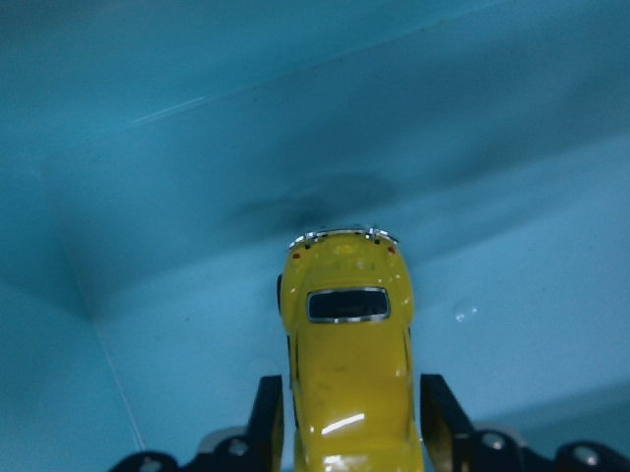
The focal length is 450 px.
* **pixel of the yellow beetle car:** column 349, row 344
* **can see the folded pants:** No
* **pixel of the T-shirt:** Not visible
* **camera depth of point column 589, row 260:** 178 mm
* **measured depth of point column 154, row 181:** 183 mm
